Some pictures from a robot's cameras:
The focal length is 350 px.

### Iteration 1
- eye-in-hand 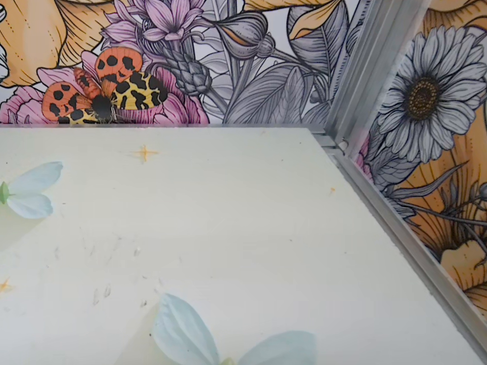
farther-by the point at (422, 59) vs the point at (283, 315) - 0.193m
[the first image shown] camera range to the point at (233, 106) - 0.474m

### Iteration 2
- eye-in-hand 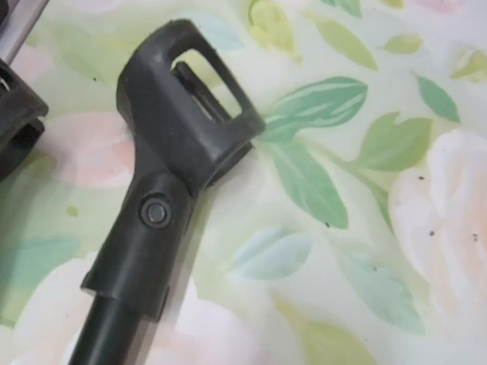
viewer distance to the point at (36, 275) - 0.103m
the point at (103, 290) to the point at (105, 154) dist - 0.056m

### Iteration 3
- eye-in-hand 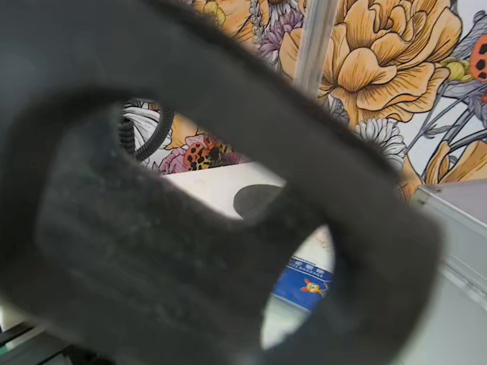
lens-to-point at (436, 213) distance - 0.340m
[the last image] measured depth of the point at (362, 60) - 0.720m
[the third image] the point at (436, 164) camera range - 0.626m
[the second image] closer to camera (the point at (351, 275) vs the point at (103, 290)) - The point at (103, 290)
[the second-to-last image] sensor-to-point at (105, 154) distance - 0.130m
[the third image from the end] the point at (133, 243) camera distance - 0.261m
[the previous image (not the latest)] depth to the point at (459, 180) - 0.188m
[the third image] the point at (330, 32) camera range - 0.773m
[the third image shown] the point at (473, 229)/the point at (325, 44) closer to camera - The point at (473, 229)
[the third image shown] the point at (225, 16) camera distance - 0.681m
